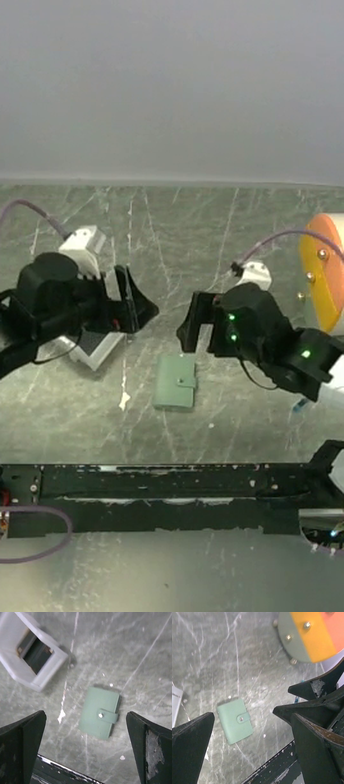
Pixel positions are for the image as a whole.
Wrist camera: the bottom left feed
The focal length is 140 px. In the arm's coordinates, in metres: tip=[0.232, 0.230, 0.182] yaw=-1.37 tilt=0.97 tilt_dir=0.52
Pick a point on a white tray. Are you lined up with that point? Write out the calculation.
White tray: at (50, 665)
Where the gripper would land, going straight down: (122, 706)
Offset right in the image ≈ -0.156 m
Offset up in the image ≈ 0.091 m
Image right, in the arm's axes = (cos(yaw), sin(yaw)) = (cos(-1.37), sin(-1.37)) = (0.199, -0.980)
Image up, in the arm's axes = (-sin(yaw), cos(yaw)) = (0.980, 0.199)
Move = offset right × image right + offset up × image up = -0.156 × (0.199, -0.980) + 0.091 × (0.980, 0.199) = (0.058, 0.171) m
Goal = tip + move = (0.232, 0.230) + (0.058, 0.171) = (0.290, 0.401) m
Distance to move = √(0.058² + 0.171²) = 0.181 m
Lined up (within 0.02 m)? 0.181 ≥ 0.02, so no
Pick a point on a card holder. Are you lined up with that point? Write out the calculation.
Card holder: at (100, 712)
Where the gripper would land, going straight down: (122, 706)
Offset right in the image ≈ -0.043 m
Offset up in the image ≈ -0.014 m
Image right, in the arm's axes = (cos(yaw), sin(yaw)) = (cos(-1.37), sin(-1.37)) = (0.199, -0.980)
Image up, in the arm's axes = (-sin(yaw), cos(yaw)) = (0.980, 0.199)
Move = offset right × image right + offset up × image up = -0.043 × (0.199, -0.980) + (-0.014) × (0.980, 0.199) = (-0.022, 0.039) m
Goal = tip + move = (0.232, 0.230) + (-0.022, 0.039) = (0.210, 0.269) m
Distance to move = √((-0.022)² + 0.039²) = 0.045 m
Lined up (within 0.02 m)? 0.045 ≥ 0.02, so no
